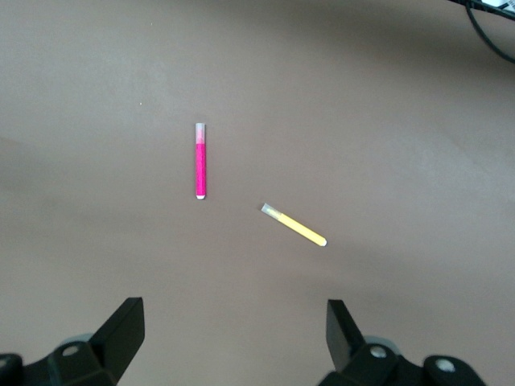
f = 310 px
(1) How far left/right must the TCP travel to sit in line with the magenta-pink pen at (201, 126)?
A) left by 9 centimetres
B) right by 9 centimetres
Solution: A)
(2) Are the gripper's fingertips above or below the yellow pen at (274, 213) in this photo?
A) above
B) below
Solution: B)
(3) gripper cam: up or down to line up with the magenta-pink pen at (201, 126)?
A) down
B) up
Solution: B)
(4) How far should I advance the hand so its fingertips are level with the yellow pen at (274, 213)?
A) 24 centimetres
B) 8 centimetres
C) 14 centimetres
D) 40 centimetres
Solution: D)
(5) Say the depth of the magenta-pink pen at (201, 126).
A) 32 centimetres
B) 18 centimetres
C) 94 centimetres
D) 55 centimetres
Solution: D)
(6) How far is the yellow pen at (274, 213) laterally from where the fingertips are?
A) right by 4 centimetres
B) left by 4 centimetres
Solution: A)
